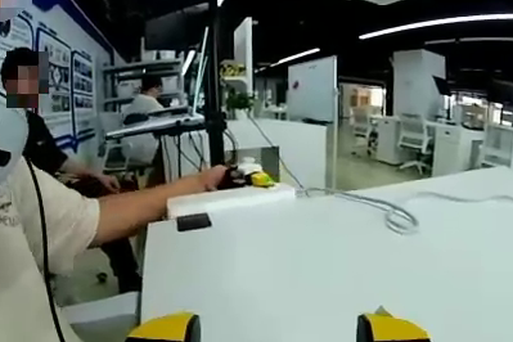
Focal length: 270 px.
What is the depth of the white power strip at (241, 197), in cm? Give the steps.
Actual size ≈ 22.6 cm
Opposite edges: (167, 209), (295, 189)
Size in the image = √((295 − 167)² + (209 − 189)²) = 130 px
Depth = focal length × actual size ÷ size in the image = 270 × 22.6 ÷ 130 = 46.9 cm
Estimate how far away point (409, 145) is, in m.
3.523
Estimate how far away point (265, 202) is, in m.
0.469
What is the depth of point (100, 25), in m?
3.186
